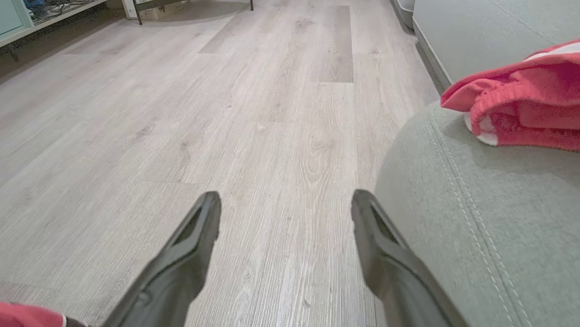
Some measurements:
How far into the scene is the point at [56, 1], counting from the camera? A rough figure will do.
It's roughly 1.7 m from the lens.
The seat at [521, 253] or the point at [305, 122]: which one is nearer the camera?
The closer one is the seat at [521, 253].
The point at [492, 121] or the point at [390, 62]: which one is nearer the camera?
It looks like the point at [492, 121] is nearer.
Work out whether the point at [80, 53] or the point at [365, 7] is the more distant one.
I think the point at [365, 7].
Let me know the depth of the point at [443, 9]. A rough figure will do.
The camera is 1.1 m from the point at [443, 9].
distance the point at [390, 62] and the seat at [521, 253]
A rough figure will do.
Close to 1.2 m.
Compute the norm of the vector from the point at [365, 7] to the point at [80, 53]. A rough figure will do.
About 1.7 m.
